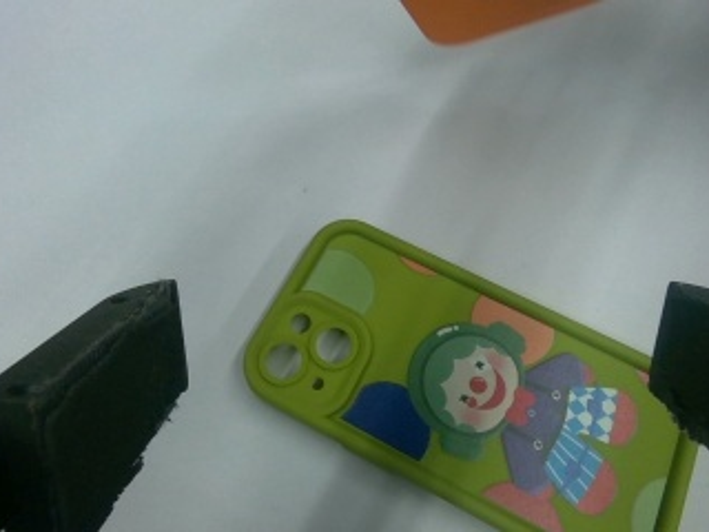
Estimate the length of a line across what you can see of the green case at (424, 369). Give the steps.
Actual size ~ 15.0 cm
Endpoints: (276, 298), (683, 495)
Size in pixels = sqrt((683 - 276)**2 + (495 - 298)**2) = 452 px
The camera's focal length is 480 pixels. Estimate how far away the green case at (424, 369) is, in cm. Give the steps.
Distance from the camera = focal length * actual size / size in pixels = 480 * 15.0 / 452 = 15.9 cm
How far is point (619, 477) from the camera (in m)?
0.15
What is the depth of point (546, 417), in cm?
16.2
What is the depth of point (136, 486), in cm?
16.6
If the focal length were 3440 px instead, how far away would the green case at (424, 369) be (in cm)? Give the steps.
Distance from the camera = focal length * actual size / size in pixels = 3440 * 15.0 / 452 = 114.2 cm
